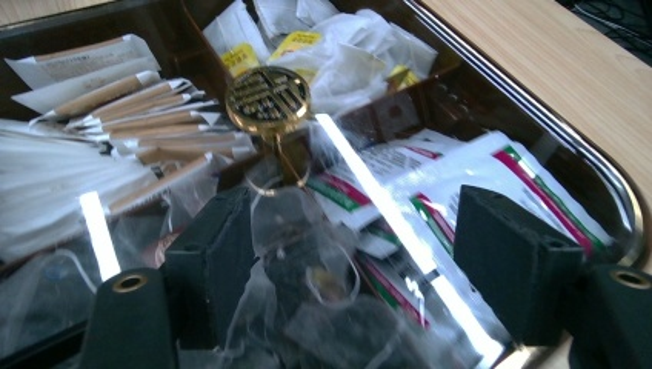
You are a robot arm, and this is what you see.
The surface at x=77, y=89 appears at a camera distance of 178 millimeters.
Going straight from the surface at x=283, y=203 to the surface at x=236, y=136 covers 43 millimeters.
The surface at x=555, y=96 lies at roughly 263 millimeters from the camera.
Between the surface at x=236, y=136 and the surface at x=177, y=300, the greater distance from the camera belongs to the surface at x=236, y=136.
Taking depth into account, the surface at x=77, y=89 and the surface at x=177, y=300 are 169 millimeters apart.
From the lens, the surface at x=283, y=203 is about 137 millimeters away.
